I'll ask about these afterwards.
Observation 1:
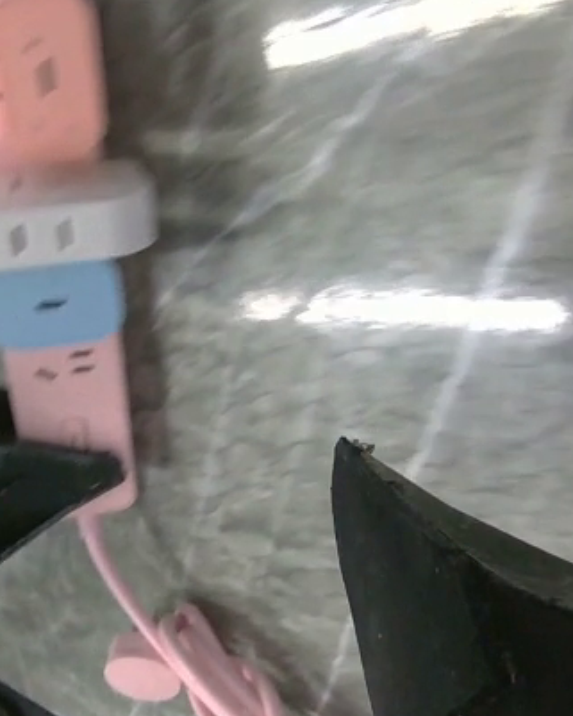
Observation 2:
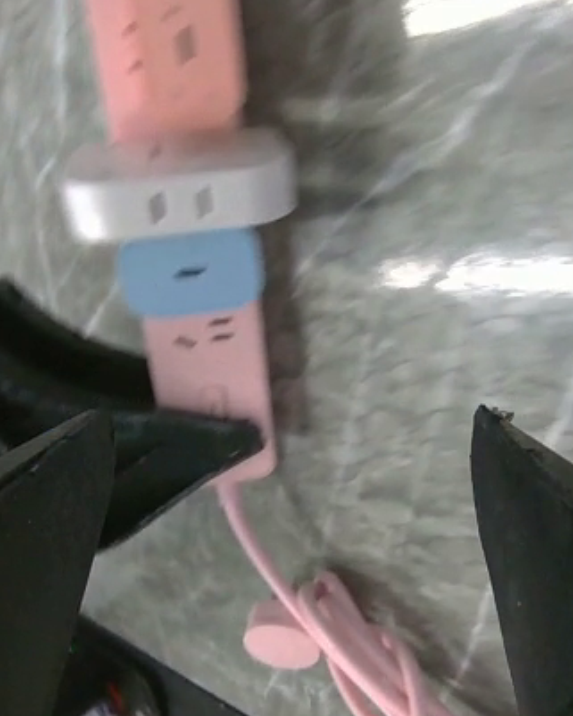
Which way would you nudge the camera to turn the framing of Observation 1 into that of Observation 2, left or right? left
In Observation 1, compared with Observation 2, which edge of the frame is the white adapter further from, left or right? right
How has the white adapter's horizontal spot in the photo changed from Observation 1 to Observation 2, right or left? right
